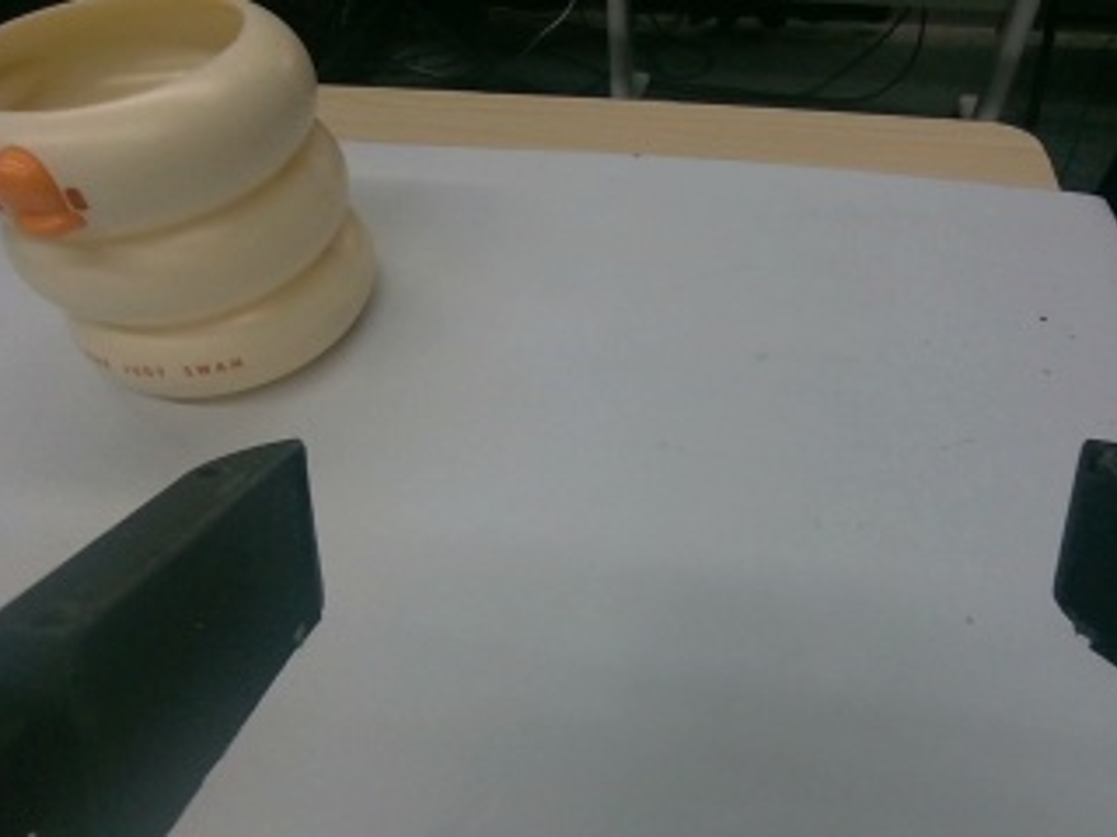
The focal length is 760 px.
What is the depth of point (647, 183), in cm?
32.9
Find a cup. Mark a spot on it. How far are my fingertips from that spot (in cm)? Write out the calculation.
Where the fingertips would meet: at (673, 461), depth ≈ 11.2 cm
Cup: at (155, 193), depth ≈ 19.3 cm
Ahead = object depth - fingertip depth = 19.3 - 11.2 = 8.1 cm
Right of the fingertips ≈ -12.6 cm
Down from the fingertips ≈ -6.4 cm
Distance = sqrt(ahead^2 + right^2 + down^2) = sqrt(8.1^2 + (-12.6)^2 + (-6.4)^2) = 16.3 cm
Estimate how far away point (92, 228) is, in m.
0.194
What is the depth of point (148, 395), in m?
0.259
